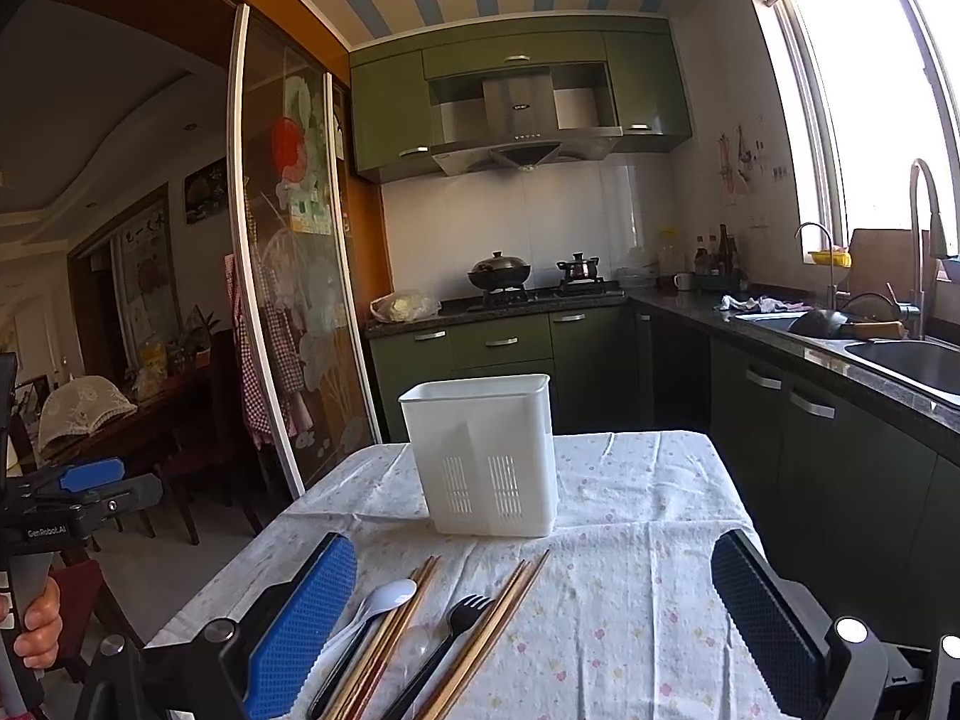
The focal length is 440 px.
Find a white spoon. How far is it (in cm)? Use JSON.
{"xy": [379, 607], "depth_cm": 34.1}
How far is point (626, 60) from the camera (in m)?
1.662
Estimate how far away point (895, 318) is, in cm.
72.5
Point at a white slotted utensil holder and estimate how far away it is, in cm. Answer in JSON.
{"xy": [486, 457], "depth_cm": 41.5}
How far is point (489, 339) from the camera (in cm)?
201.3
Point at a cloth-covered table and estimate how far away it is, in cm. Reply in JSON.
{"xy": [639, 696], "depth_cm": 24.3}
